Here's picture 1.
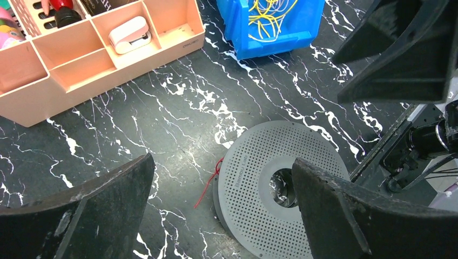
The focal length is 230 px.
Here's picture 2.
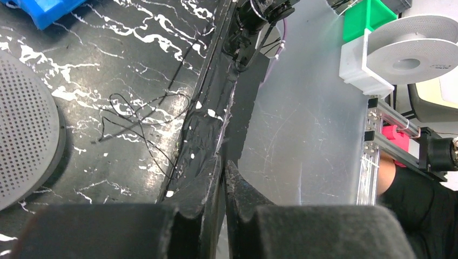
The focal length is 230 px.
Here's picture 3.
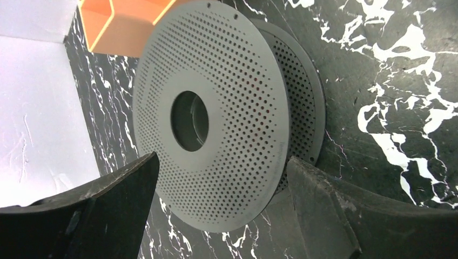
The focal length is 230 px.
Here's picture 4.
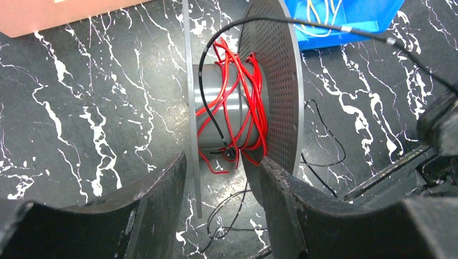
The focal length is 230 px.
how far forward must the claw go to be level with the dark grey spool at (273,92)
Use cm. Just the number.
5.4

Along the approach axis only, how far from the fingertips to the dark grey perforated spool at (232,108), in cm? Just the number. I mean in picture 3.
4.1

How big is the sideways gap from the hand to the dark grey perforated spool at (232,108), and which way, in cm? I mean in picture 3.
0.8 to the right

